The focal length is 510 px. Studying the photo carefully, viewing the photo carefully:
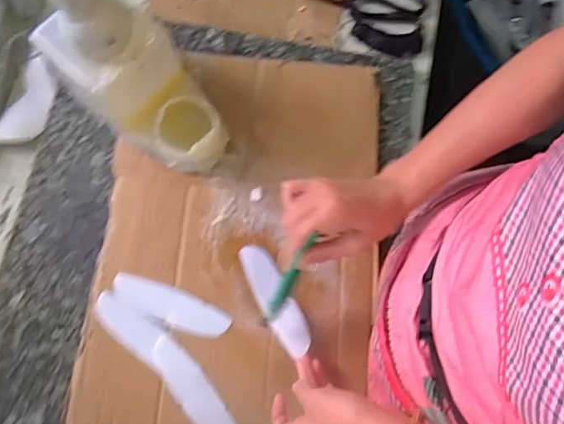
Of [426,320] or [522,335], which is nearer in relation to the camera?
[522,335]

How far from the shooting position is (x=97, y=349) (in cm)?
56.3

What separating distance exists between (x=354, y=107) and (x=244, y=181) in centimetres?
17.4

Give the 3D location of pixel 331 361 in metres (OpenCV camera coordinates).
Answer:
(0.056, 0.168, 0.582)

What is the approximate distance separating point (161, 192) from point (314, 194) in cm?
22.4

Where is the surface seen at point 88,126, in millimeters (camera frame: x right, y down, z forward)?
(-243, -108, 642)

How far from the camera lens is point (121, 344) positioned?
56.3 centimetres

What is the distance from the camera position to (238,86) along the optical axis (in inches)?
25.42

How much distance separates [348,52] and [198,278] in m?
0.356

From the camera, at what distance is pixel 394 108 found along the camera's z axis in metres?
0.663

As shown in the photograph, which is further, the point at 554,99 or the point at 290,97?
the point at 290,97

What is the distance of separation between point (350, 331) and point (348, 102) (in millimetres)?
287

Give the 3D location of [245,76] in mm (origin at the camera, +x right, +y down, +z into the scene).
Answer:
(-46, -173, 651)

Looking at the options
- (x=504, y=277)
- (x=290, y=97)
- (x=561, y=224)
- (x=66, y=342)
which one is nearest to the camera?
(x=561, y=224)

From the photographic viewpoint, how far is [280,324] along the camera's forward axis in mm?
564

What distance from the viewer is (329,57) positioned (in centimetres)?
67.9

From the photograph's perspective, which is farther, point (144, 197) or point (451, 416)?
point (144, 197)

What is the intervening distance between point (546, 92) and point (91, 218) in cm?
49.7

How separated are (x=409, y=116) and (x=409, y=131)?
0.022m

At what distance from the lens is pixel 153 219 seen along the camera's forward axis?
23.90 inches

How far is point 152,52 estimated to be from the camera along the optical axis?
548 millimetres

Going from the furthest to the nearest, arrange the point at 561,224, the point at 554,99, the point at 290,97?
1. the point at 290,97
2. the point at 554,99
3. the point at 561,224

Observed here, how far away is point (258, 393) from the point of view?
22.24 inches
